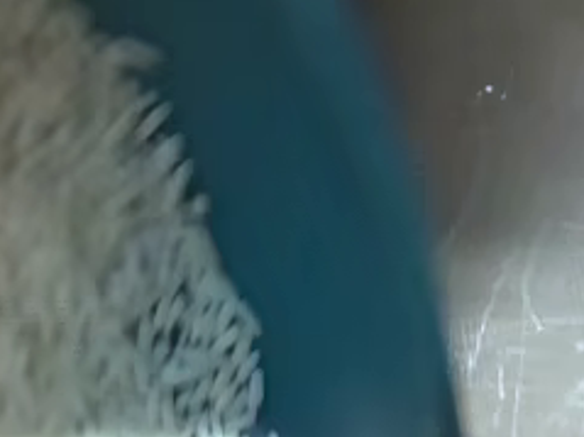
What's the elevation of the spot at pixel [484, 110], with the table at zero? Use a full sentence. Measured up from the table, the spot at pixel [484, 110] is at 0.000m.
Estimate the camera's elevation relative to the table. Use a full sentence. The camera is 0.132m above the table.
